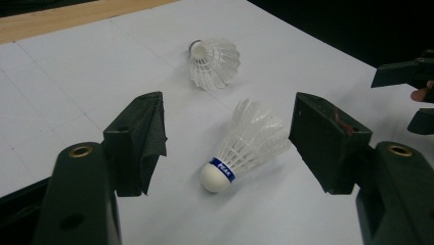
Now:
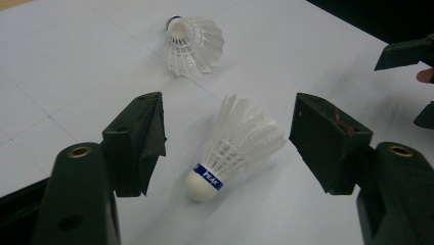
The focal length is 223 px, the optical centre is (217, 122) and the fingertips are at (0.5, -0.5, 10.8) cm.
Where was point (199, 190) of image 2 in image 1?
[213, 180]
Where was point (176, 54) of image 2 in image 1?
[196, 70]
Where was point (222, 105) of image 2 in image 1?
[236, 108]
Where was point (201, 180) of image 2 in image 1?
[215, 170]
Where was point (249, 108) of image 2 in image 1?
[260, 109]
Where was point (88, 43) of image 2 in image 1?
[120, 59]
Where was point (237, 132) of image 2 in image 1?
[249, 129]
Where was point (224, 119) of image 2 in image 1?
[238, 119]
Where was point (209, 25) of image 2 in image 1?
[228, 48]
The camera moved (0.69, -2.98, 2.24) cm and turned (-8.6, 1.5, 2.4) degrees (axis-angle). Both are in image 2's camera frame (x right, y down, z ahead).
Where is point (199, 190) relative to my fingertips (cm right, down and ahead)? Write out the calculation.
Same point in image 1: (213, 180)
Lens distortion: small
Without the rotation = (213, 180) rotated by (8.6, -1.5, -2.4) degrees = (209, 146)
Disparity in y = 146 − 190 = -44 px
Pixels from centre = 146 − 122 = 24 px
Depth = (focal length × move down − pixels from centre × move ahead) ÷ disparity = (223 × (-2.98) − 24 × 2.24) ÷ (-44) = (-664.54 − 53.76) ÷ (-44) = -718.3 ÷ (-44) = 16.3 cm
Right of the camera = (x − centre x) × depth ÷ focal length = (199 − 217) × 16.3 ÷ 223 = -1.3 cm
Down from the camera = (y − centre y) × depth ÷ focal length = (190 − 122) × 16.3 ÷ 223 = 5.0 cm
From the fingertips = (right, down, depth) − fingertips = (-1.3, 5.0, 16.3) − (0.5, -0.5, 10.8) = (-1.8, 5.5, 5.5) cm
Would the fingertips close on that exact spot? no
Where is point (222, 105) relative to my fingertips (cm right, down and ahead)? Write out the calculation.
Same point in image 1: (236, 108)
Lens distortion: small
Without the rotation = (236, 108) rotated by (8.6, -1.5, -2.4) degrees = (229, 73)
Disparity in y = 73 − 105 = -32 px
Pixels from centre = 73 − 122 = -49 px
Depth = (focal length × move down − pixels from centre × move ahead) ÷ disparity = (223 × (-2.98) − (-49) × 2.24) ÷ (-32) = (-664.54 − (-109.76)) ÷ (-32) = -554.78 ÷ (-32) = 17.3 cm
Right of the camera = (x − centre x) × depth ÷ focal length = (222 − 217) × 17.3 ÷ 223 = 0.4 cm
Down from the camera = (y − centre y) × depth ÷ focal length = (105 − 122) × 17.3 ÷ 223 = -1.3 cm
From the fingertips = (right, down, depth) − fingertips = (0.4, -1.3, 17.3) − (0.5, -0.5, 10.8) = (-0.1, -0.8, 6.5) cm
Would the fingertips close on that exact spot? no
